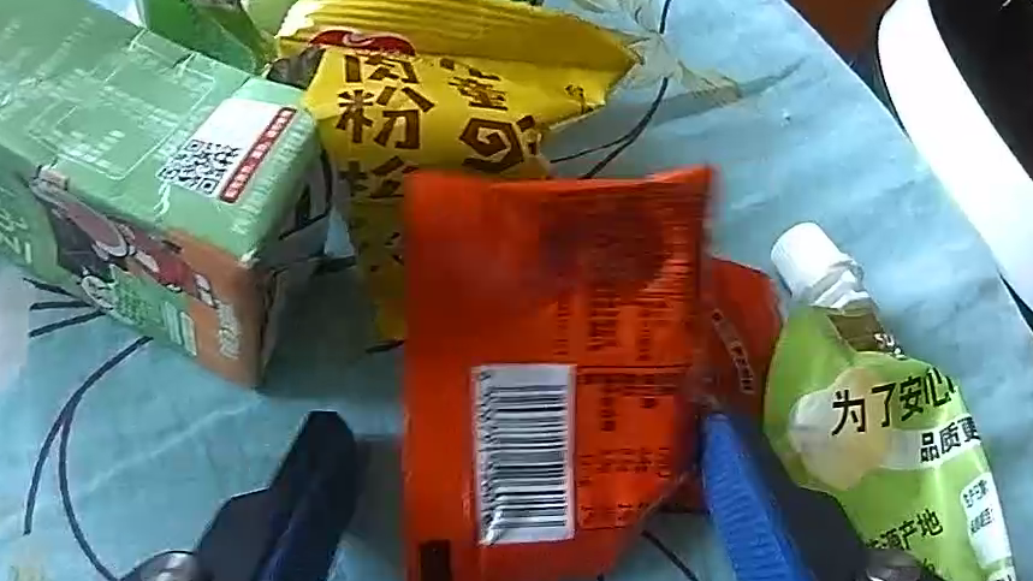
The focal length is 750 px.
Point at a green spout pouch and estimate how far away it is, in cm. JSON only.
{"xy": [880, 411], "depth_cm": 11.9}
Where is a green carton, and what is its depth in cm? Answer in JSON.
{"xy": [99, 160], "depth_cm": 8.5}
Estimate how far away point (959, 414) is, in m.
0.118
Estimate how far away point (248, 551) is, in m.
0.078
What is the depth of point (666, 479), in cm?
11.2
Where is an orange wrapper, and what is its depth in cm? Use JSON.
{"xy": [554, 362], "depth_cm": 10.7}
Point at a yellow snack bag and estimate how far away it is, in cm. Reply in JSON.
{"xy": [447, 111], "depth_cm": 10.7}
